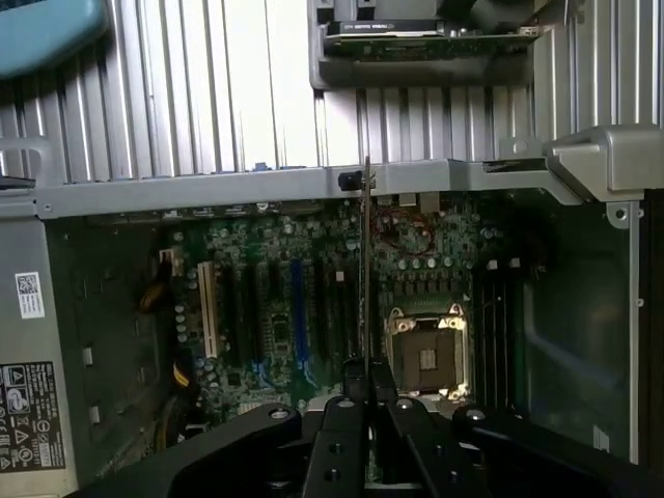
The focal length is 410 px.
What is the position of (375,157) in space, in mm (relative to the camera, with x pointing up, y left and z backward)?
(90, -41, -382)

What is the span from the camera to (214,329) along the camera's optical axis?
366 mm

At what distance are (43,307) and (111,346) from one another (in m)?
0.07

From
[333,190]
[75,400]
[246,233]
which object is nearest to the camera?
[333,190]

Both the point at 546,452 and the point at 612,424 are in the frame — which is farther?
the point at 612,424

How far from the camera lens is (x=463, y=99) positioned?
1.248 ft

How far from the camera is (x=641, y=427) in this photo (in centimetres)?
23.3

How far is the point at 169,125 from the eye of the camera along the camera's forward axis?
1.232 feet

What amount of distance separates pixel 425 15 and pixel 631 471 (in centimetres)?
38.6

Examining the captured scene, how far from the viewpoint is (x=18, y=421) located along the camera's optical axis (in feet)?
0.76

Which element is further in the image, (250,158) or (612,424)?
(250,158)

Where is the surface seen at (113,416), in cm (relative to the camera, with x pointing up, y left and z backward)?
(-11.2, 15.0, -27.8)

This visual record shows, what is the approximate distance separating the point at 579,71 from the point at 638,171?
21.0 centimetres

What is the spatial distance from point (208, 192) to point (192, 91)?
204mm

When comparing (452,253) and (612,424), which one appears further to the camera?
(452,253)

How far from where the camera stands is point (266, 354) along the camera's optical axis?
1.251 ft

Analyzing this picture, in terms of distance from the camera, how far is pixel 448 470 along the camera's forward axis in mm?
77

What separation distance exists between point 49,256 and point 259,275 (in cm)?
17.6

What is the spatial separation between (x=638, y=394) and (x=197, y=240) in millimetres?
341

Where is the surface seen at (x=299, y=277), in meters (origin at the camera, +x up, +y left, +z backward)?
(-0.022, 0.029, -0.373)

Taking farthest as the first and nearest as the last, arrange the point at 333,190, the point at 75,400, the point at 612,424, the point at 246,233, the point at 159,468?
the point at 246,233
the point at 612,424
the point at 75,400
the point at 333,190
the point at 159,468

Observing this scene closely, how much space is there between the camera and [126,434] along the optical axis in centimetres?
29.3

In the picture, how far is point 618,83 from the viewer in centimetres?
37.8
